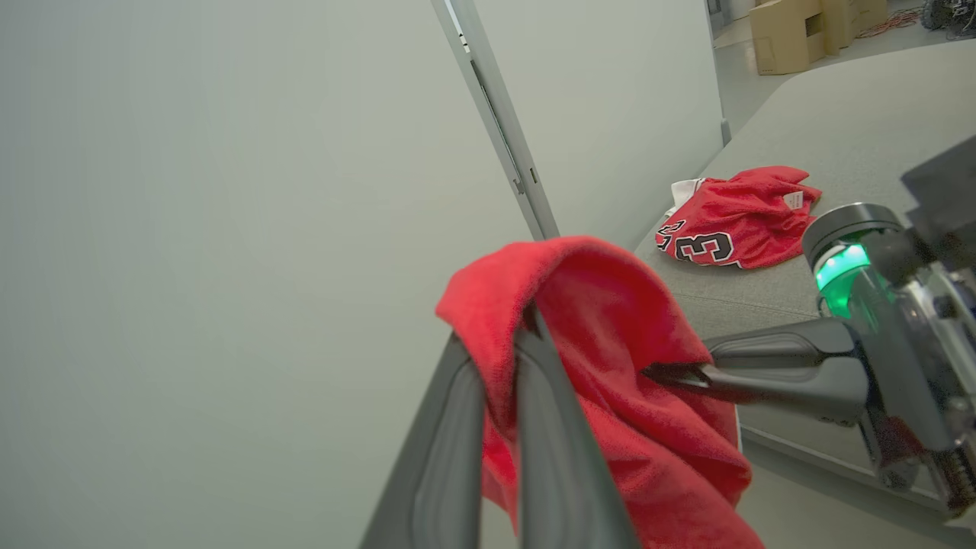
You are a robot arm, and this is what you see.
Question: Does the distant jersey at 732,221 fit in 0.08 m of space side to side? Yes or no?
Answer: No.

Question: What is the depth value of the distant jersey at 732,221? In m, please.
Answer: 0.50

